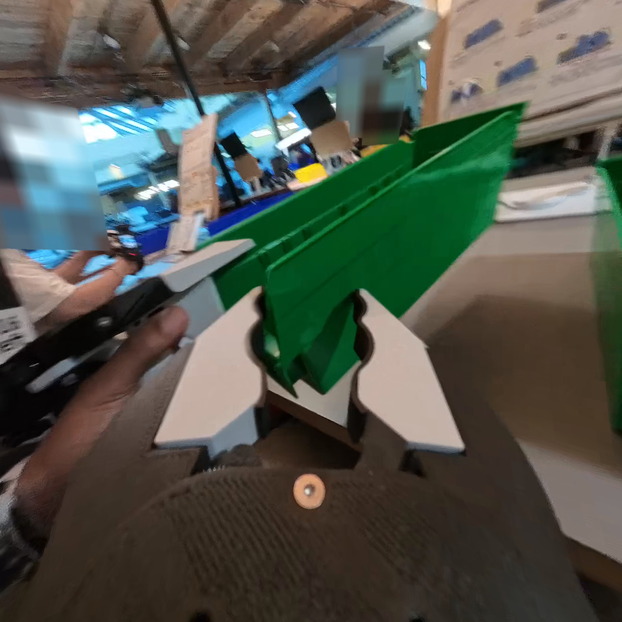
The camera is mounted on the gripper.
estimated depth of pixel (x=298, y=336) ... 130 millimeters
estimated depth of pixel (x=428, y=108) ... 460 millimeters
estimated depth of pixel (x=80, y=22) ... 3575 millimeters
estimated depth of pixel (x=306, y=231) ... 209 millimeters
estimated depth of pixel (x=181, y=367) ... 82 millimeters
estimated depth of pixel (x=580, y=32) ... 330 millimeters
